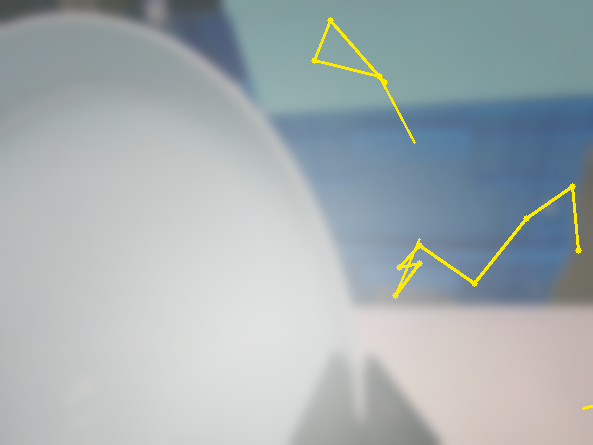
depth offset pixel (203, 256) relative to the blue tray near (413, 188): -35.1 centimeters
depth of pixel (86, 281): 13.1 centimeters
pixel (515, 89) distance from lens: 38.4 centimeters
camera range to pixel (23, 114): 14.3 centimeters
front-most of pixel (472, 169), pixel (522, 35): pixel (522, 35)
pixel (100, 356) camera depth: 12.7 centimeters
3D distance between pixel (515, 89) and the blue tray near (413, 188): 12.7 centimeters
